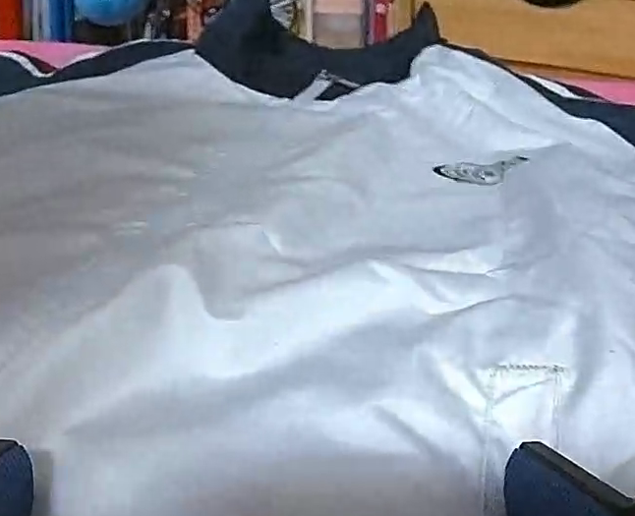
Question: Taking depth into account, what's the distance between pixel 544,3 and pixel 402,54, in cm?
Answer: Around 19.1 cm

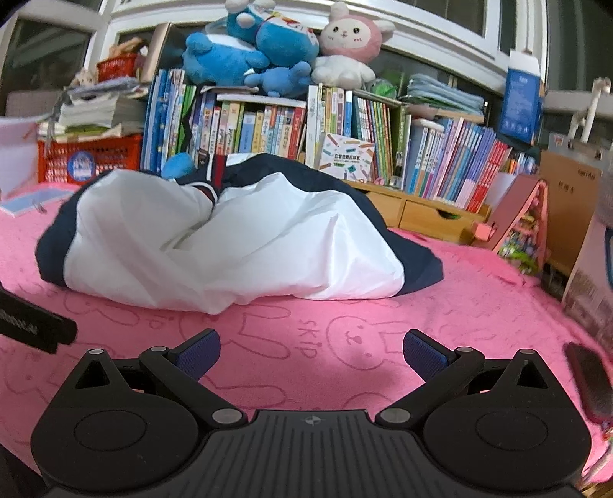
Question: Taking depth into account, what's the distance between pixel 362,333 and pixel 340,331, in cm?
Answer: Around 2.3 cm

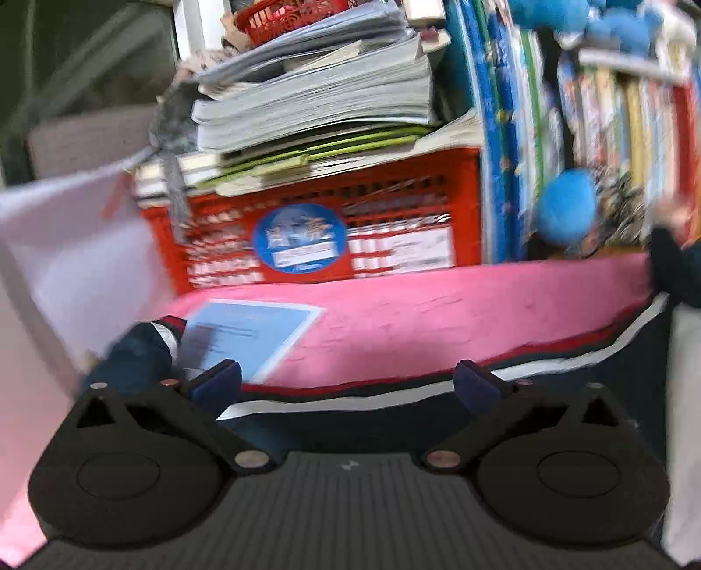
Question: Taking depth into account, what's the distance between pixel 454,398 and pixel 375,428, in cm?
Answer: Around 4.7 cm

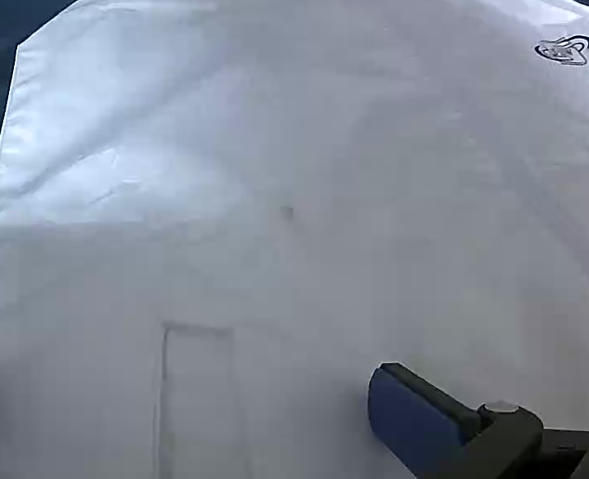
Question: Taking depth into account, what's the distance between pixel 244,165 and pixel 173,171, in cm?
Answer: Around 2.4 cm

